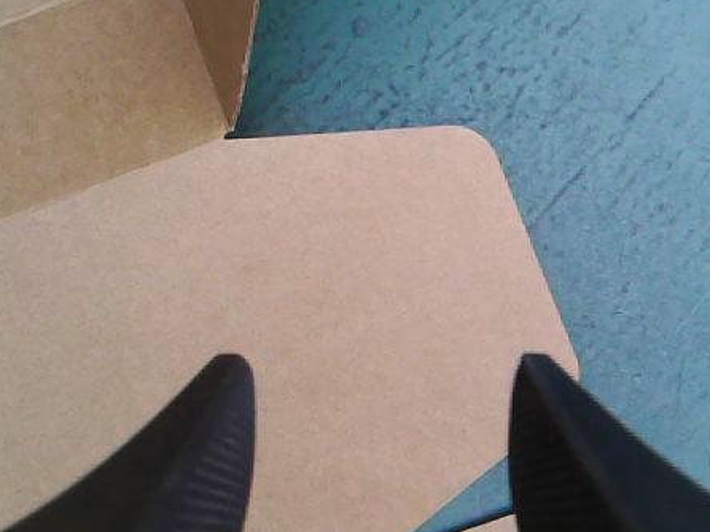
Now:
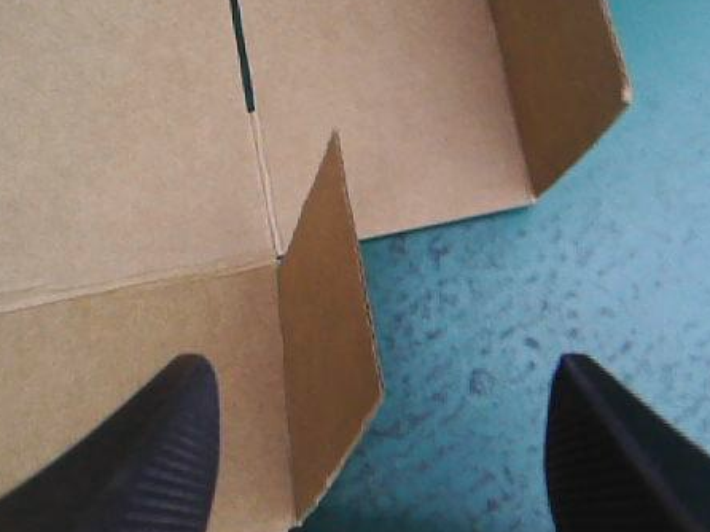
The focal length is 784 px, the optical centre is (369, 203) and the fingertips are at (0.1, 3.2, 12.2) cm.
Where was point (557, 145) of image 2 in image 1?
out of view
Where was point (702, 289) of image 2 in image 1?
out of view
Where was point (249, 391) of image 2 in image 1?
[171, 57]
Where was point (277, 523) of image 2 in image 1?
[214, 133]
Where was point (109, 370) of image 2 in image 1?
[47, 69]
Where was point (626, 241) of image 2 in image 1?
out of view
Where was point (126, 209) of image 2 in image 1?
out of view
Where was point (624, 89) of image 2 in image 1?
out of view
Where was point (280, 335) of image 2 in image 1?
[187, 14]
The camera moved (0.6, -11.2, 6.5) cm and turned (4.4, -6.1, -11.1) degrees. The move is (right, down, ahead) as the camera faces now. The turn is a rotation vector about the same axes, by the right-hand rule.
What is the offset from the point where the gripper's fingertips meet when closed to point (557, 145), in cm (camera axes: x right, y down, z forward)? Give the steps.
Same point in image 1: out of view, so can't triangulate
Depth: about 27.0 cm
Right of the camera = (x - centre x) * depth / focal length = (557 - 369) * 27.0 / 784 = 6.5 cm
Down from the camera = (y - centre y) * depth / focal length = (145 - 203) * 27.0 / 784 = -2.0 cm
Offset = (right, down, depth) - fingertips = (6.5, -2.0, 27.0) - (0.1, 3.2, 12.2) = (6.4, -5.2, 14.8) cm
Between the fingers? no
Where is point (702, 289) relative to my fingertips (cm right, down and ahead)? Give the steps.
Same point in image 1: out of view, so can't triangulate
Depth: about 29.0 cm
Right of the camera = (x - centre x) * depth / focal length = (702 - 369) * 29.0 / 784 = 12.3 cm
Down from the camera = (y - centre y) * depth / focal length = (289 - 203) * 29.0 / 784 = 3.2 cm
Offset = (right, down, depth) - fingertips = (12.3, 3.2, 29.0) - (0.1, 3.2, 12.2) = (12.2, 0.0, 16.8) cm
Between the fingers? no
